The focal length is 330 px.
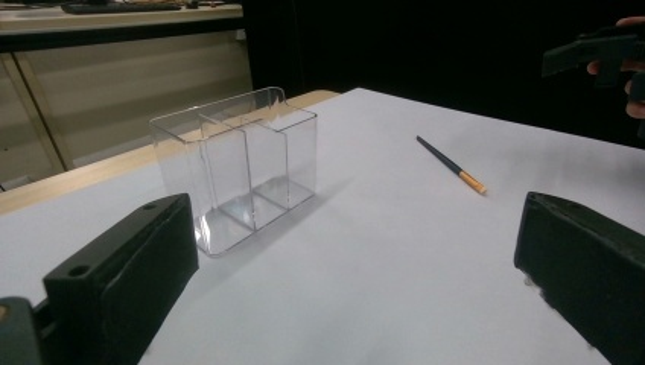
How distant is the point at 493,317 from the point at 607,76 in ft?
0.950

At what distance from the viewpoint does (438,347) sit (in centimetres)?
19.9

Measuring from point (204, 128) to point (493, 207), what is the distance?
0.916 ft

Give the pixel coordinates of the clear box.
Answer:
(236, 175)

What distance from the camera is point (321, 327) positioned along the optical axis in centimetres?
21.0

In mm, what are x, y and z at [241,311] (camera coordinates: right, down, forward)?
(-54, 85, 219)

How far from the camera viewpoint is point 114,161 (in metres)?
0.426

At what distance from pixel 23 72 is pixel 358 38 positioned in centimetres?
115.4

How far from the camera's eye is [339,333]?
8.10 inches

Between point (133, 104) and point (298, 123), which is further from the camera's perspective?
point (133, 104)

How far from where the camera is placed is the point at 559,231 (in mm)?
74

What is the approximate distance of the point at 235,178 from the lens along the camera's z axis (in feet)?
0.806

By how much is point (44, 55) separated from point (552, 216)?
151.1cm

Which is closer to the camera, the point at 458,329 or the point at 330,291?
the point at 458,329

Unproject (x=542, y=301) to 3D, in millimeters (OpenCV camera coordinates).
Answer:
(154, 84, 229)

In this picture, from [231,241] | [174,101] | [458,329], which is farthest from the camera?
[174,101]

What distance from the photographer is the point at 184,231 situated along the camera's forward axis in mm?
80

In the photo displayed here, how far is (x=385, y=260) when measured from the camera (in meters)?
0.262
